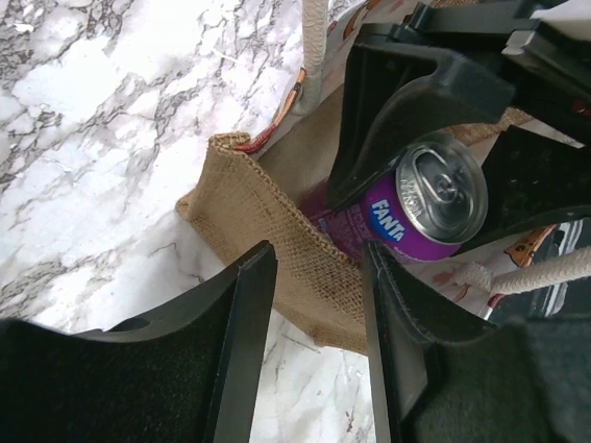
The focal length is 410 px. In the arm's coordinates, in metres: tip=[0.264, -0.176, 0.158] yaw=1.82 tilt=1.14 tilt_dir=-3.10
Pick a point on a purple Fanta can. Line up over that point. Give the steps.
Purple Fanta can: pixel (424, 207)
Spot straight below the gripper: (317, 249)
Offset right in the picture ≈ 0.054 m
Offset up in the picture ≈ 0.021 m
Picture right, in the arm's axes = (cos(yaw), sin(yaw)) = (cos(1.82), sin(1.82)) = (-0.247, 0.969)
Picture up, in the arm's axes = (-sin(yaw), cos(yaw)) = (-0.969, -0.247)
Move = offset right × picture right + offset up × picture up = 0.054 × (-0.247, 0.969) + 0.021 × (-0.969, -0.247) = (-0.034, 0.047) m
Target = tip + move = (0.264, -0.176) + (-0.034, 0.047) = (0.230, -0.129) m
Distance to move = √((-0.034)² + 0.047²) = 0.058 m
Lined up already (within 0.02 m)? 0.058 ≥ 0.02, so no
